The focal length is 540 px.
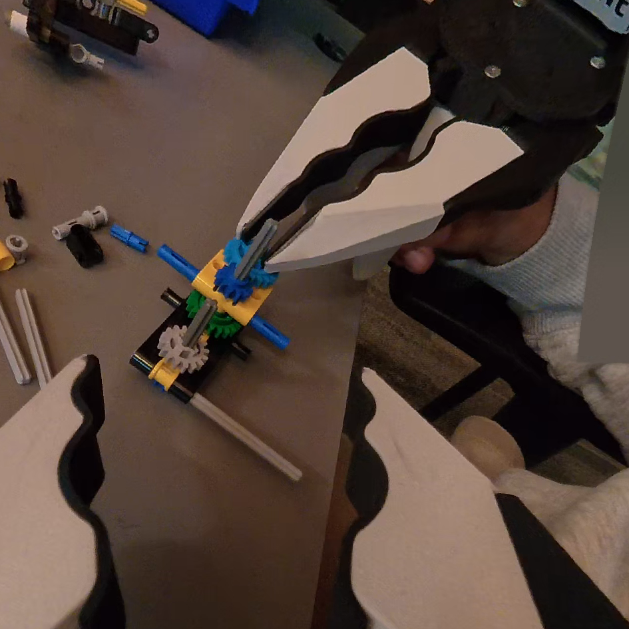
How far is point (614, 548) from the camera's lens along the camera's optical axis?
0.203 metres

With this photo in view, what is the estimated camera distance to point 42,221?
0.206 m

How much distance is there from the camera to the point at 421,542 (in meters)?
0.079

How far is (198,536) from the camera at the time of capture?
6.27 inches

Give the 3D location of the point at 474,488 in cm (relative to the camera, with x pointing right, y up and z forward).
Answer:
(2.7, -3.1, 9.3)

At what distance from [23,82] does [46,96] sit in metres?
0.011

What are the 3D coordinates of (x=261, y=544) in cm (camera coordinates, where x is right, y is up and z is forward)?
(-1.9, -7.9, 17.0)

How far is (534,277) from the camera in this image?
323mm

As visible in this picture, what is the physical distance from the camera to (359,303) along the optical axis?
0.951 feet

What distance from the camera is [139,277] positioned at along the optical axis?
216mm

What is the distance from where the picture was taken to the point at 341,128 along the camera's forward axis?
215 millimetres

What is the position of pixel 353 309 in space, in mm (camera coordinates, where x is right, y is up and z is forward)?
(17, -1, 283)

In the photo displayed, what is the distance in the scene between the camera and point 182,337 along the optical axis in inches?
6.96
